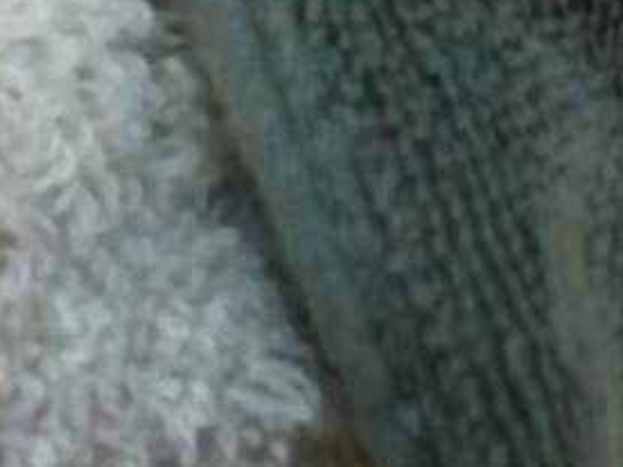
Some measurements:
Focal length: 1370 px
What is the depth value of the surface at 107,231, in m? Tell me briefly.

It's roughly 0.091m from the lens.

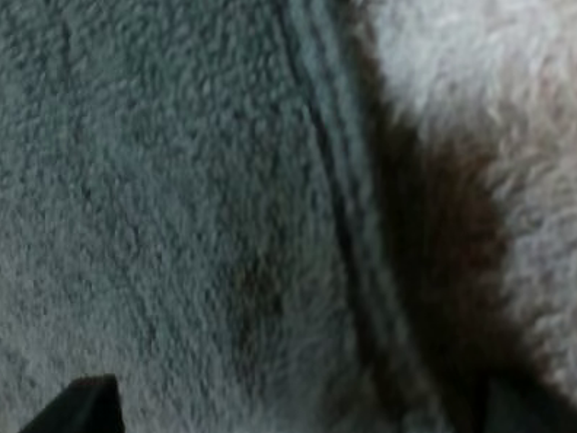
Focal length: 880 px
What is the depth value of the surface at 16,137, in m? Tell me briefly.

It's roughly 0.150m from the lens.

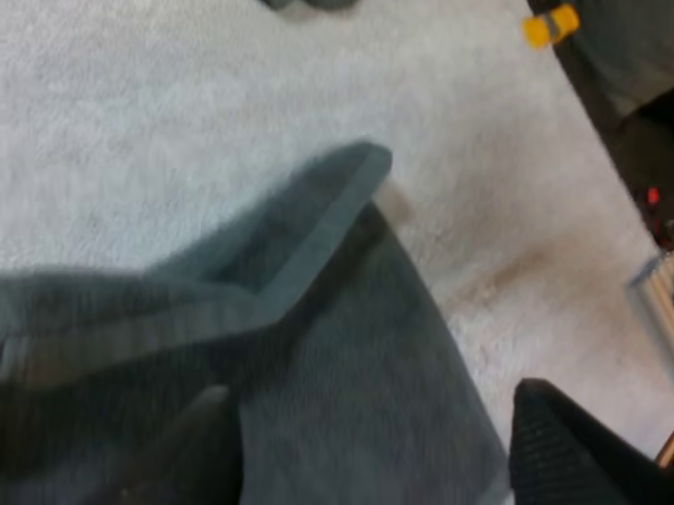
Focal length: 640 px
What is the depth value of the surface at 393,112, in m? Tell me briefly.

It's roughly 0.446m from the lens.

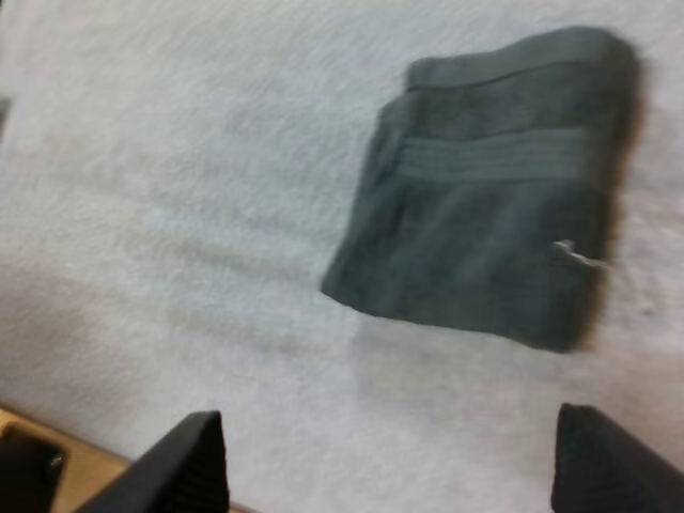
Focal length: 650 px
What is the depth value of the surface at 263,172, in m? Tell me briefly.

It's roughly 0.458m from the lens.

